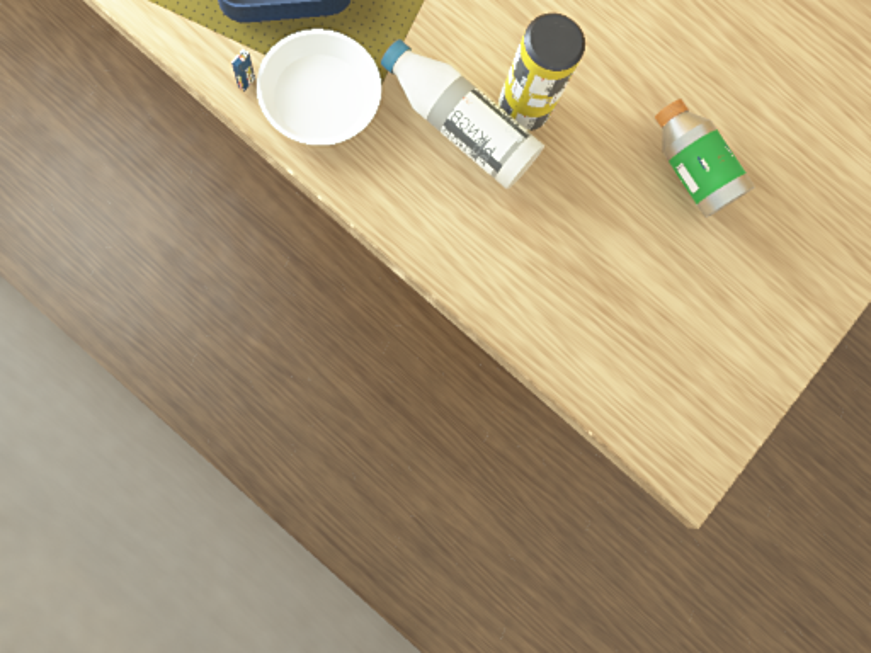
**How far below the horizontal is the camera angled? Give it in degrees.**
78

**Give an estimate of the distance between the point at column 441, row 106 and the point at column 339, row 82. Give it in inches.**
4

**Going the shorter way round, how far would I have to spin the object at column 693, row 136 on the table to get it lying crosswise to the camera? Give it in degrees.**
59

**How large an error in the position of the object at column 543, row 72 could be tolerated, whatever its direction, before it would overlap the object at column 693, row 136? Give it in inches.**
4

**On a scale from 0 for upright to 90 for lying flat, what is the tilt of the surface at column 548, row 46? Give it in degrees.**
90

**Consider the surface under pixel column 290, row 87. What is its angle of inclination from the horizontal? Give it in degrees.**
0

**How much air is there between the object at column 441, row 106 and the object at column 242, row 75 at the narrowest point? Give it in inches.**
5

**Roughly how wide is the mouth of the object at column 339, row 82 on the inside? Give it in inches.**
4

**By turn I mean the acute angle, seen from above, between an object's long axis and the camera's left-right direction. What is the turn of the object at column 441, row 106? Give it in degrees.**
41

